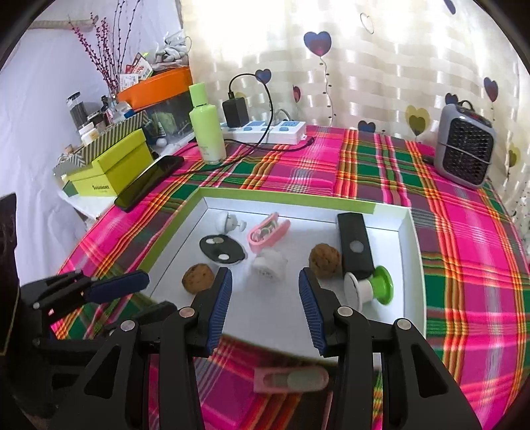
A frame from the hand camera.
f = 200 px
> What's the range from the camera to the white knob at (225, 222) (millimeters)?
213 mm
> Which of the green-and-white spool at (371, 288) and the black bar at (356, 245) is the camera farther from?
the black bar
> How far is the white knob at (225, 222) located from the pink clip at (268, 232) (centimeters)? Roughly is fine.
5 cm
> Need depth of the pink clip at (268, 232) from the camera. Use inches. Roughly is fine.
8 in
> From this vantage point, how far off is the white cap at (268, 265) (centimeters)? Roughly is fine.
16 cm
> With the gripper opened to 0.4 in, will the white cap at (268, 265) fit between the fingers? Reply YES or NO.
NO
